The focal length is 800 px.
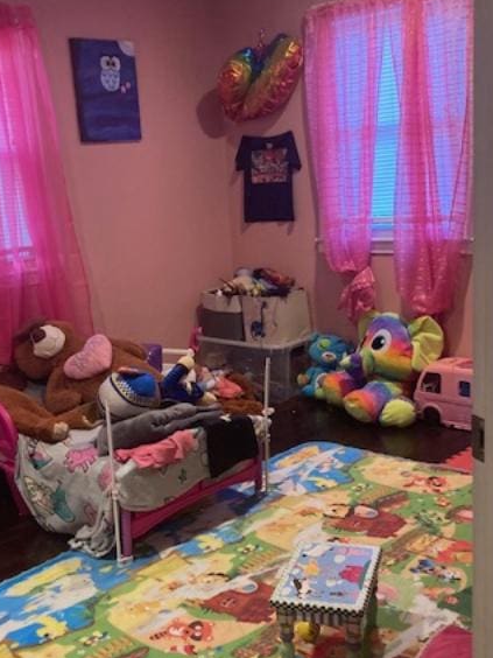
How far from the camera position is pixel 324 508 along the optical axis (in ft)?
10.3

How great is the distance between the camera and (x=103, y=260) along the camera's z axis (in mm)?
4407

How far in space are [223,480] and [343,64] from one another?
2435 mm

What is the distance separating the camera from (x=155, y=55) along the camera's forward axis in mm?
4585

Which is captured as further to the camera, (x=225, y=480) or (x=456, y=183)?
(x=456, y=183)

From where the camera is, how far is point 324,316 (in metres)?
4.83

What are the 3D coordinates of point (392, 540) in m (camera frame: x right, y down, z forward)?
(0.52, 0.75, 2.84)

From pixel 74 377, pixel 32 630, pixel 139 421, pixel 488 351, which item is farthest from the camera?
pixel 74 377

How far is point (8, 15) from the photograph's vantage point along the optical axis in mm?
3748

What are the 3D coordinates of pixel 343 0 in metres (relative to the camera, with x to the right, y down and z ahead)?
(0.51, -1.73, 4.31)

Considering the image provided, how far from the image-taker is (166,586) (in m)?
2.59

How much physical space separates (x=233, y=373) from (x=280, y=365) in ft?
1.89

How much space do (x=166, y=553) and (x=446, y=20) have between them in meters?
2.81

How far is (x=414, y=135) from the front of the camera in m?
4.12

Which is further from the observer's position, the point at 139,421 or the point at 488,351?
the point at 139,421

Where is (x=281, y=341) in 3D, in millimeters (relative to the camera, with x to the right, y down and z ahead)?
(200, 72, 4634)

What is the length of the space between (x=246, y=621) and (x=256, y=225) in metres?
3.07

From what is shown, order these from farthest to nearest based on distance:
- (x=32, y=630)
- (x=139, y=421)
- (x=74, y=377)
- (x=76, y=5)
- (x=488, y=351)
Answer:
1. (x=76, y=5)
2. (x=74, y=377)
3. (x=139, y=421)
4. (x=32, y=630)
5. (x=488, y=351)

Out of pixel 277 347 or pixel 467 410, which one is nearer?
pixel 467 410

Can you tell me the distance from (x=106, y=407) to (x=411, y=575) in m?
1.19

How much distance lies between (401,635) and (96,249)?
2775 millimetres

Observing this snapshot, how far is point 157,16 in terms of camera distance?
458 centimetres

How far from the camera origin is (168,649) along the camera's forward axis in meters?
2.25
